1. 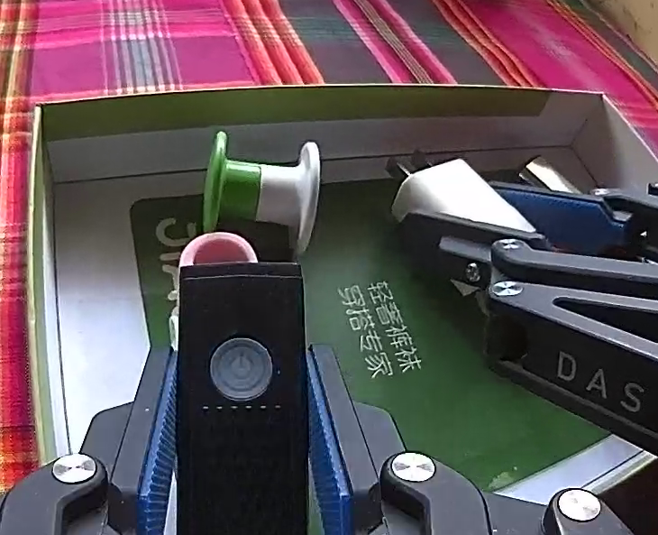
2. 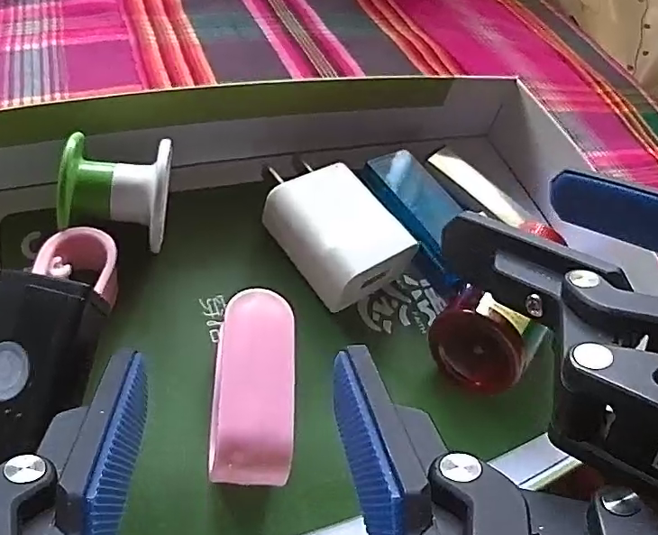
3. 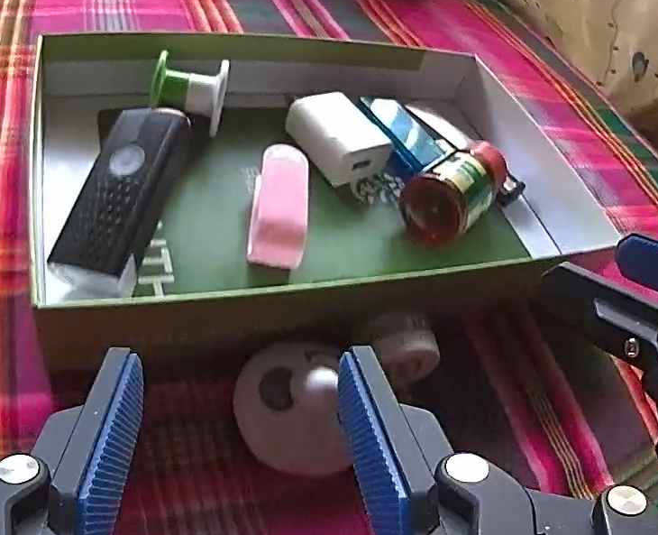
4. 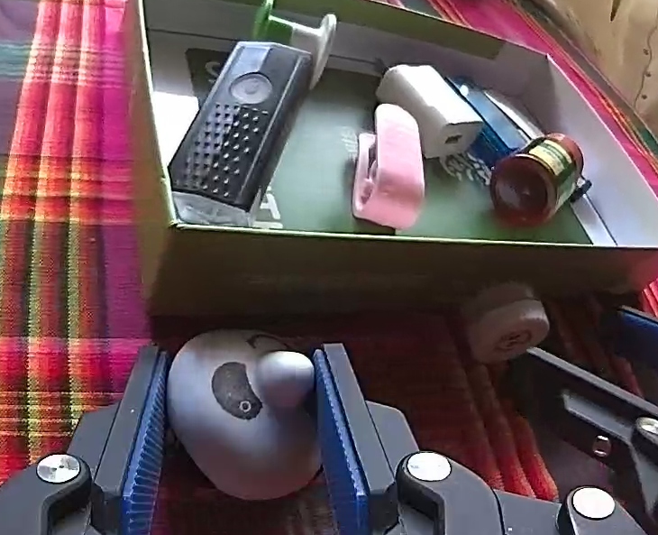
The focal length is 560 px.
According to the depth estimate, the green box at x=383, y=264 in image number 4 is 14.6 cm from the camera.
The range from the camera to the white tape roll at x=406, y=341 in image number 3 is 17.2 cm.
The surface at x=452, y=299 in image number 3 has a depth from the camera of 20.0 cm.
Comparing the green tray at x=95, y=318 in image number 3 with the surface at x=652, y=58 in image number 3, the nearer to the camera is the green tray at x=95, y=318 in image number 3.
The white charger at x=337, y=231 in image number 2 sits 16.5 cm from the camera.
